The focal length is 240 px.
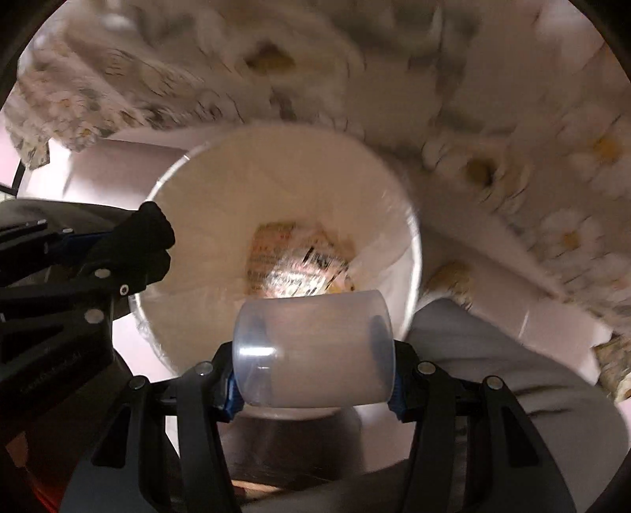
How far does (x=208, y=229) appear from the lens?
27.6 cm

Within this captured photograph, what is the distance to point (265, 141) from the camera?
175mm

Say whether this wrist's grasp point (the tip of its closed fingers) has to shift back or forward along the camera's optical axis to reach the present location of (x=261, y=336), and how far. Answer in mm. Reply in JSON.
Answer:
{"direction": "back", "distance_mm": 46}

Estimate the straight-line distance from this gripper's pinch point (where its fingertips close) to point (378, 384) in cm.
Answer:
5.7

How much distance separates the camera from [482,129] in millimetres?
83

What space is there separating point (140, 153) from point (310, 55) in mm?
649

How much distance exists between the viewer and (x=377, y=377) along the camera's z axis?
7.6cm

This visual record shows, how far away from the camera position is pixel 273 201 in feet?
0.975

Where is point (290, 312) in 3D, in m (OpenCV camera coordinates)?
(-0.011, 0.019, 0.091)

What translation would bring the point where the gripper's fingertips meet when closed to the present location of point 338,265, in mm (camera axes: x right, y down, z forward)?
(31, -31, 262)

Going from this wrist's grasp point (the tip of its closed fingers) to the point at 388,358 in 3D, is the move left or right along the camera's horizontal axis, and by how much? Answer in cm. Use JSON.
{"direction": "right", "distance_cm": 2.4}

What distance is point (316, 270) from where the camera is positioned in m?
0.405

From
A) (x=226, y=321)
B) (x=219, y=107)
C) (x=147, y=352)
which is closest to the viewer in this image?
(x=219, y=107)

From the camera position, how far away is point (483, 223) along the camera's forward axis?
7.41 inches

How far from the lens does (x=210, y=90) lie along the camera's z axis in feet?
0.382

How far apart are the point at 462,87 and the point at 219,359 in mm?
143

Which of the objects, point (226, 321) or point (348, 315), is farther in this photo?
point (226, 321)

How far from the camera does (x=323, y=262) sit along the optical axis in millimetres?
403

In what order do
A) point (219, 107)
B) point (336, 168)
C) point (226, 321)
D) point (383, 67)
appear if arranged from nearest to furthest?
point (383, 67)
point (219, 107)
point (336, 168)
point (226, 321)

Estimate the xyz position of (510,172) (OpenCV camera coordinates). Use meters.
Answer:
(0.121, -0.056, 0.107)

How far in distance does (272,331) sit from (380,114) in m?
0.117

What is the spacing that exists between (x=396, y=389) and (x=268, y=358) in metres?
0.047

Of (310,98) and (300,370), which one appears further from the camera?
(310,98)

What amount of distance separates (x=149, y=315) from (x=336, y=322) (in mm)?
183

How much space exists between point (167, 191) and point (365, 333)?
20.2 centimetres

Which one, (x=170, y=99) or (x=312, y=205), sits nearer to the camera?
(x=170, y=99)

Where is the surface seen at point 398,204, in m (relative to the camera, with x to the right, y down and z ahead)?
(0.056, -0.040, 0.159)
